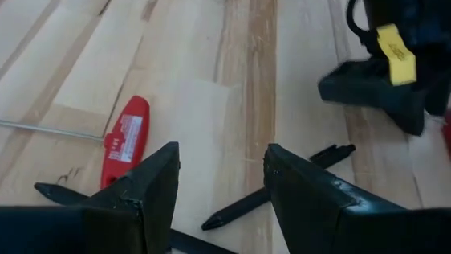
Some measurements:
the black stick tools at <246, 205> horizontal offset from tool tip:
Right 23 millimeters.
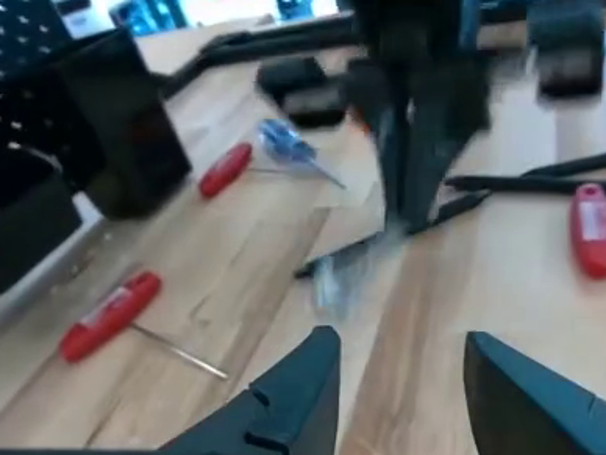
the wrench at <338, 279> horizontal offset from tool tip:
Left 23 millimeters.
